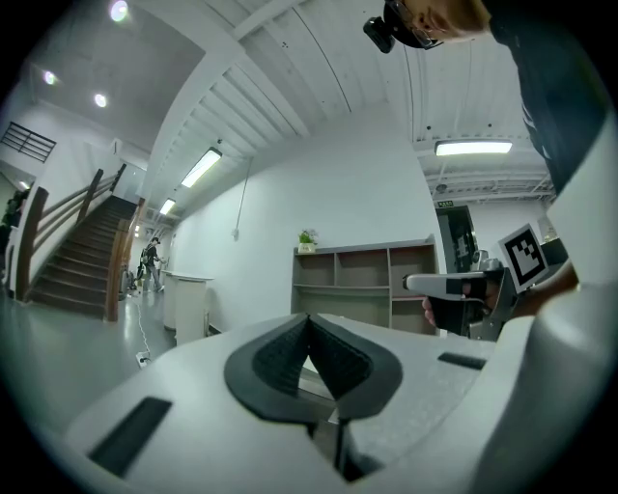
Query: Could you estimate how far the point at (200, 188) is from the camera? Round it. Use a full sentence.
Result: Measured from the camera, the point at (200, 188) is 9 ft away.
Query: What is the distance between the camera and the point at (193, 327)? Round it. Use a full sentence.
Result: The distance between the lens and the point at (193, 327) is 4 ft.
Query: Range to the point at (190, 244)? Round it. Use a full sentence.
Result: Seen from the camera, the point at (190, 244) lies at a depth of 8 ft.
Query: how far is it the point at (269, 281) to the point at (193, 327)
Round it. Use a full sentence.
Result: The segment joining the point at (269, 281) and the point at (193, 327) has a length of 3 ft.
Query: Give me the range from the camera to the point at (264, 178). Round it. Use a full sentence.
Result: From the lens, the point at (264, 178) is about 6 ft away.
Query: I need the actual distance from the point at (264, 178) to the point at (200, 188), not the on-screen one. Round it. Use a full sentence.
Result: The point at (264, 178) and the point at (200, 188) are 7 ft apart.
